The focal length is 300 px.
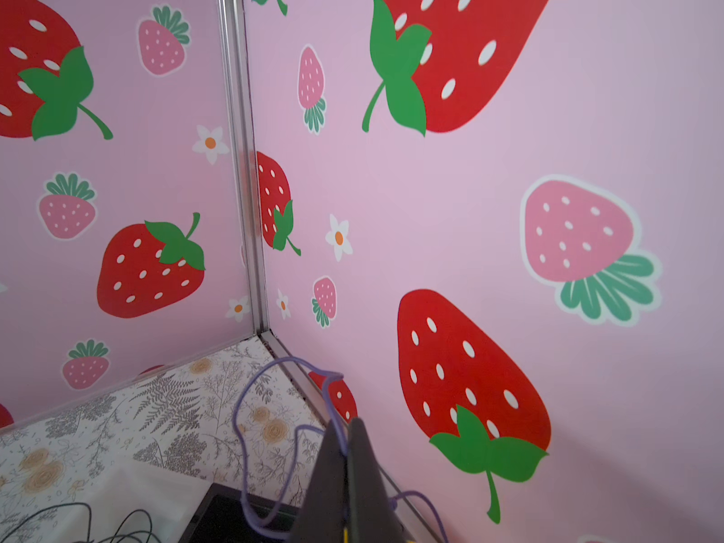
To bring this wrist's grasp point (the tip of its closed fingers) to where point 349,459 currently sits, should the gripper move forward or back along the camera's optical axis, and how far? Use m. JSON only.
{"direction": "back", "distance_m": 0.019}

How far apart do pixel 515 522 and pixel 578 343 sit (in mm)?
189

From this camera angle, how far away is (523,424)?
0.275m

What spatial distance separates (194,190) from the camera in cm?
55.2

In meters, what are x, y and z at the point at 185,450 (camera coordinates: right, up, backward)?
(-0.262, -0.247, -0.441)

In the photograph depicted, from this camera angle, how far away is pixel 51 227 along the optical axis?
440 millimetres

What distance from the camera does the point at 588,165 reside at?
200mm

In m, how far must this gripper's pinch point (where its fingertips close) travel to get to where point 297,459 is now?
0.414

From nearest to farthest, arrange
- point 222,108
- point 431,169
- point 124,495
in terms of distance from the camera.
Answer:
point 431,169
point 124,495
point 222,108

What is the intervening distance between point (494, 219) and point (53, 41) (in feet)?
1.941

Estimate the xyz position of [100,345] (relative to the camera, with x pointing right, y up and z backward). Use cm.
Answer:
(-48.4, -12.7, -53.7)

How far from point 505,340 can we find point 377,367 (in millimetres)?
196

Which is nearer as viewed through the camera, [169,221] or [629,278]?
[629,278]

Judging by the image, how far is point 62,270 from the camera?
0.465 metres

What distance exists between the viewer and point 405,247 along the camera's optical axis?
1.109ft

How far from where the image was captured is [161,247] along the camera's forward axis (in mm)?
548

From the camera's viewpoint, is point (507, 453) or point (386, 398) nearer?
point (507, 453)

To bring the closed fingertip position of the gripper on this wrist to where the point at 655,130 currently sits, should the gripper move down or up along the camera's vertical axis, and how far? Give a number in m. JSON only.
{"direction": "up", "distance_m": 0.121}

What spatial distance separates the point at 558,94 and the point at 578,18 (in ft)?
0.126

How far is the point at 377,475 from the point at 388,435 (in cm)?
40.2

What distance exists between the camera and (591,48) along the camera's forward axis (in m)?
0.186

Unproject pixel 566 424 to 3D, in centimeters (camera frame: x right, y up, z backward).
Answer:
(15.7, -11.0, -24.7)

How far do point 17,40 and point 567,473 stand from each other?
74.7 centimetres

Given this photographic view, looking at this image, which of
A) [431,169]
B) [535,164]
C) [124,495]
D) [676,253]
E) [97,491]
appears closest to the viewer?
[676,253]

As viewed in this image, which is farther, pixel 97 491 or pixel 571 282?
pixel 97 491

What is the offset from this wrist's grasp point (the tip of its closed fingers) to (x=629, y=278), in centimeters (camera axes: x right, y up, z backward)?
(17.1, 4.4, -10.2)

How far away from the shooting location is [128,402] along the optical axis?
0.500 metres
